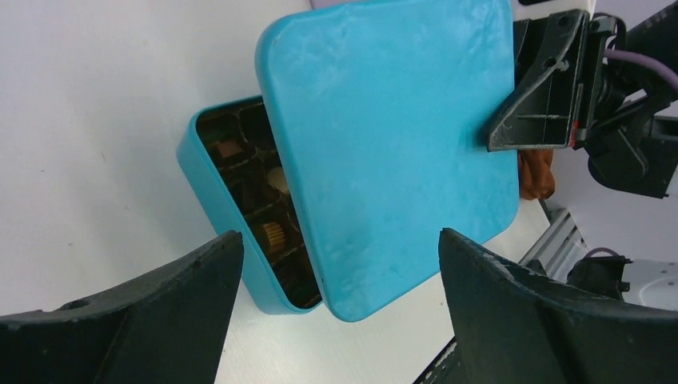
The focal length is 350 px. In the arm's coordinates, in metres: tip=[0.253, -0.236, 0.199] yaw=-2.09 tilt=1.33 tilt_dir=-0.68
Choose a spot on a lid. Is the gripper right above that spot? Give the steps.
Lid: pixel (384, 74)
Going straight down, the gripper lands at: (225, 288)
Gap right in the picture ≈ 0.024 m
Gap up in the picture ≈ 0.095 m
Picture right, in the arm's axes = (cos(yaw), sin(yaw)) = (cos(-2.09), sin(-2.09)) = (-0.496, -0.868)
Picture up, in the arm's axes = (-sin(yaw), cos(yaw)) = (0.868, -0.496)
Move = gap right × picture right + gap up × picture up = 0.024 × (-0.496, -0.868) + 0.095 × (0.868, -0.496) = (0.071, -0.068) m
Goal = tip + move = (0.253, -0.236) + (0.071, -0.068) = (0.324, -0.304) m
Distance to move = √(0.071² + (-0.068)²) = 0.098 m
Lined up (within 0.02 m)? 0.098 ≥ 0.02, so no
